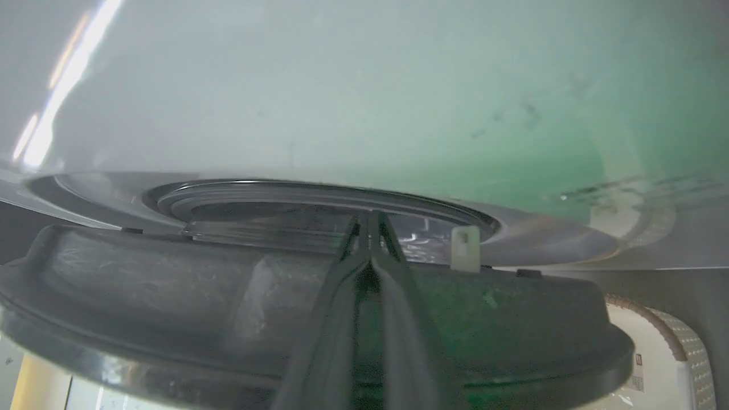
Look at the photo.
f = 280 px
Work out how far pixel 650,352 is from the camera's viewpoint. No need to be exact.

38 centimeters

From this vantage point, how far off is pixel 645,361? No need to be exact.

38 centimeters

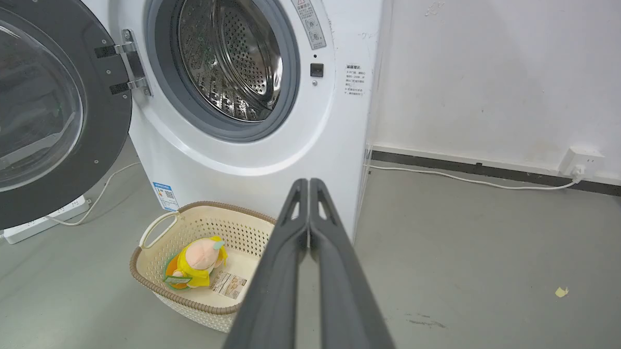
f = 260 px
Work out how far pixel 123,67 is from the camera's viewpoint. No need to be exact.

51 centimeters

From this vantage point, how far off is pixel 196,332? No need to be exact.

54 centimeters

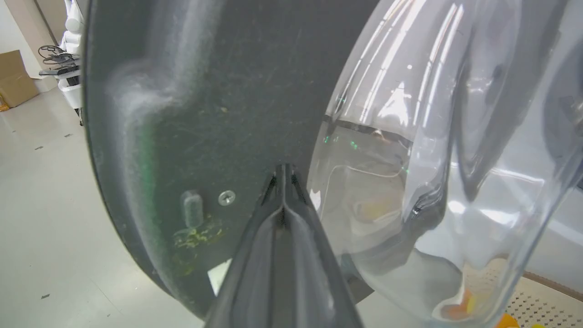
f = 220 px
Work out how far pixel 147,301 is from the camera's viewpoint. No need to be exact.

59 centimeters

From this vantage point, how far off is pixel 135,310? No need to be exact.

58 centimeters

